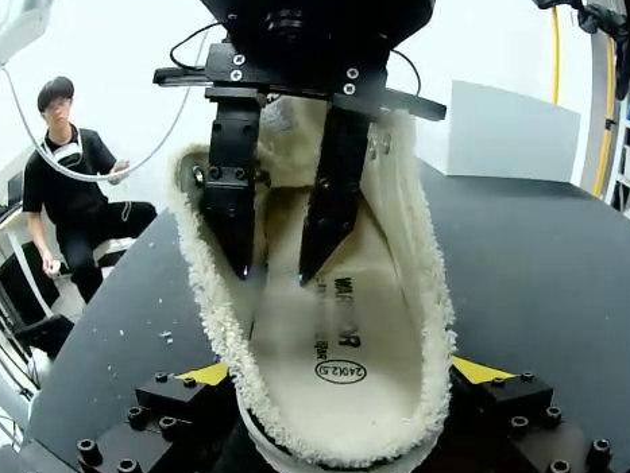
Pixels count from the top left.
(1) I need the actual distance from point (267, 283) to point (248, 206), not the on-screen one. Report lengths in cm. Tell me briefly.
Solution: Close to 4.3 centimeters.
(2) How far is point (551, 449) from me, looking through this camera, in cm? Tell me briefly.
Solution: Looks like 3.4 centimeters.
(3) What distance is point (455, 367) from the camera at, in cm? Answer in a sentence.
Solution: The camera is 8.7 centimeters from point (455, 367).
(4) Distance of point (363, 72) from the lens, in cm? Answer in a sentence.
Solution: I'd say 10.7 centimeters.
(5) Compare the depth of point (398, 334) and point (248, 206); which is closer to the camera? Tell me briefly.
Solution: Looks like point (398, 334).
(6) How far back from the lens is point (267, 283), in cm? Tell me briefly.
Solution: Roughly 14.6 centimeters from the viewpoint.
